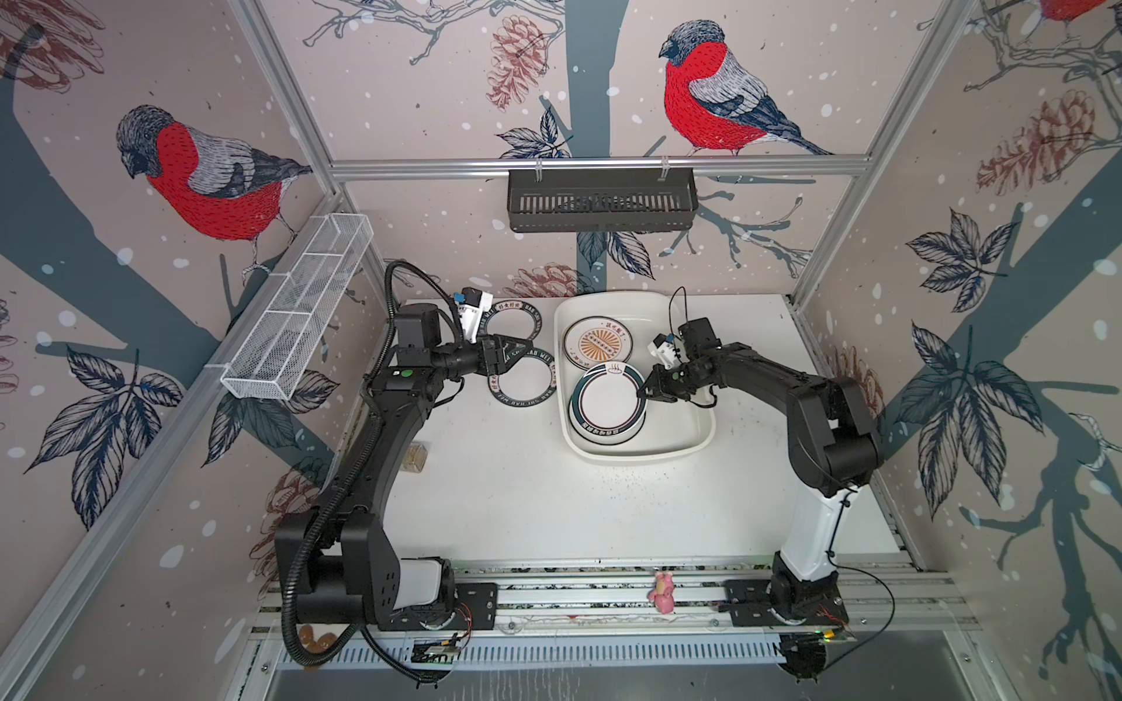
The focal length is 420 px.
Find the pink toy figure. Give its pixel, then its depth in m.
(661, 594), 0.735 m
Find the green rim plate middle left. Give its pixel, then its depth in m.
(529, 382), 1.089 m
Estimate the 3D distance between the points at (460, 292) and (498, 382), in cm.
38.3
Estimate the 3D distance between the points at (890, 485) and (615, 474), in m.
0.60
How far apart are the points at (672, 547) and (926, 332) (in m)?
0.63
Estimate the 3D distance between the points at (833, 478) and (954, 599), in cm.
52.7
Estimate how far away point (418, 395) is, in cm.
56.8
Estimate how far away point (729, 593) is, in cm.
75.6
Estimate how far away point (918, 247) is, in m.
0.81
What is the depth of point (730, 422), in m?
0.98
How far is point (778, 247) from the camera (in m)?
1.15
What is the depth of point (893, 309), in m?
0.88
